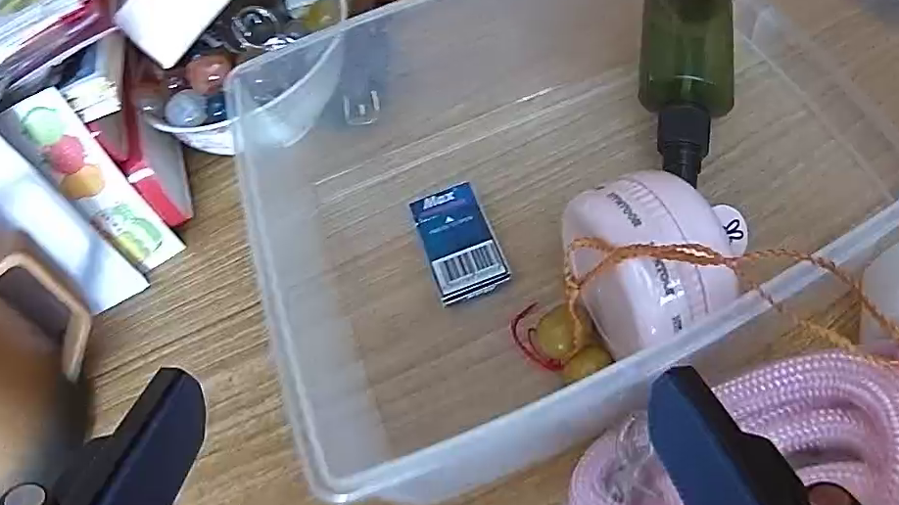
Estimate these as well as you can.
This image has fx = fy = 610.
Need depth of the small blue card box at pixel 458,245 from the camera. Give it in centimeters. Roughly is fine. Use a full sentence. Seen from the camera, the small blue card box at pixel 458,245 lies at a depth of 23 cm.
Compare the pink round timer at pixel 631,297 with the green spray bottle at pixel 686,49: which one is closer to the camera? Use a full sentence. Between the pink round timer at pixel 631,297 and the green spray bottle at pixel 686,49, the one more in the foreground is the pink round timer.
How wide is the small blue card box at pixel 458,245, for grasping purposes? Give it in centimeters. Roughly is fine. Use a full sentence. The small blue card box at pixel 458,245 is roughly 3 cm across.
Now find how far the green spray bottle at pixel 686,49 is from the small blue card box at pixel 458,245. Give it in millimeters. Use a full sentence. Measured point to point, the small blue card box at pixel 458,245 and the green spray bottle at pixel 686,49 are 120 mm apart.
